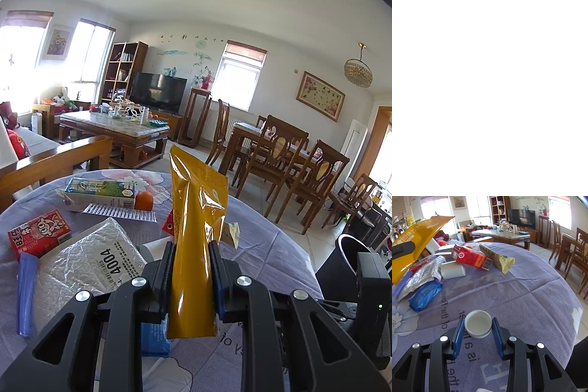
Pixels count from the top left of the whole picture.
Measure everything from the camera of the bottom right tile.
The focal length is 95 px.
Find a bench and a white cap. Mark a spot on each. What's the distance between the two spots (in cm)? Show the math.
Bench: at (530, 294), depth: about 13.8 cm
White cap: at (478, 325), depth: about 11.0 cm
Difference in the image plane: about 9.5 cm
Depth difference = 13.8 - 11.0 = 2.8 cm
Distance = sqrt(difference in the image plane^2 + depth difference^2) = sqrt(9.5^2 + 2.8^2) = 9.9 cm
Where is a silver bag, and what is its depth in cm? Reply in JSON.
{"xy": [423, 275], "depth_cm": 18.7}
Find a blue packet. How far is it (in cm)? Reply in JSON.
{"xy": [425, 295], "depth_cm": 15.4}
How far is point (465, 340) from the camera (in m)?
0.109
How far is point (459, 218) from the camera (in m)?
2.462
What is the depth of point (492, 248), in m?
0.287
